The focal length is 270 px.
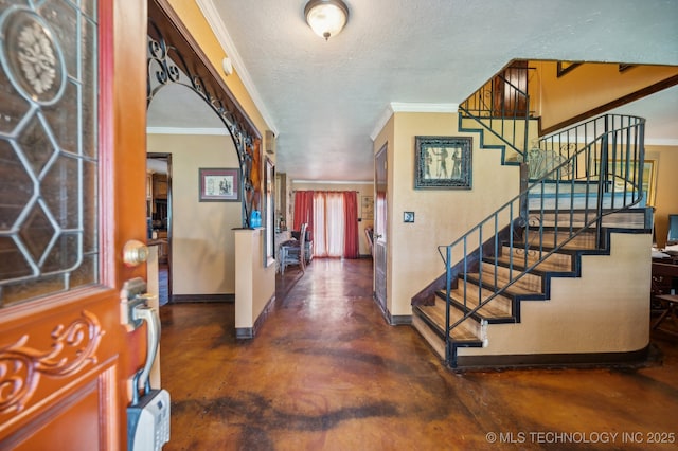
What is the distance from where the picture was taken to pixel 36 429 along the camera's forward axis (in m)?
0.48

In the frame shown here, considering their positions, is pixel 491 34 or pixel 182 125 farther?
pixel 182 125

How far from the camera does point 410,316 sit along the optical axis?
298 cm

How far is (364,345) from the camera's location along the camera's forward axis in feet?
8.08

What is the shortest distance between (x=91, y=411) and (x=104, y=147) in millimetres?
594

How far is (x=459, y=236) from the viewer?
9.86 ft

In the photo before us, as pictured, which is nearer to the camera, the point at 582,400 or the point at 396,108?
the point at 582,400

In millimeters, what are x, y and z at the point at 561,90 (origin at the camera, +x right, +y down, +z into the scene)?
(3008, -1822, 3652)

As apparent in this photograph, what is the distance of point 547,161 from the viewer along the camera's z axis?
3.40 m

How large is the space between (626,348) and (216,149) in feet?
15.4

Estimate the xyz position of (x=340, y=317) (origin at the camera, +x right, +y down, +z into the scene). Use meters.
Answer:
(0.02, 1.07, 3.17)

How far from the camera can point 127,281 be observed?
27.2 inches

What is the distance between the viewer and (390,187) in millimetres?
3068

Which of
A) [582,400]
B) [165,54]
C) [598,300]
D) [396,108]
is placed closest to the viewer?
[165,54]

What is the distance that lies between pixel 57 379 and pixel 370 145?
439 centimetres

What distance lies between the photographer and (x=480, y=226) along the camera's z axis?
235 centimetres

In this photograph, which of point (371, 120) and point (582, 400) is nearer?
point (582, 400)

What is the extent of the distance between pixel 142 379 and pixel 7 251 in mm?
438

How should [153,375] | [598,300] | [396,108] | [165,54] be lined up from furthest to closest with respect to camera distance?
1. [396,108]
2. [598,300]
3. [165,54]
4. [153,375]

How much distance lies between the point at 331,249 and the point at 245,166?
19.4ft

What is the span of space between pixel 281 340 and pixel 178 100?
8.64 ft

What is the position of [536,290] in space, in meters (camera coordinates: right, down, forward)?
(1.67, 0.55, 2.29)

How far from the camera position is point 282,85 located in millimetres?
2461
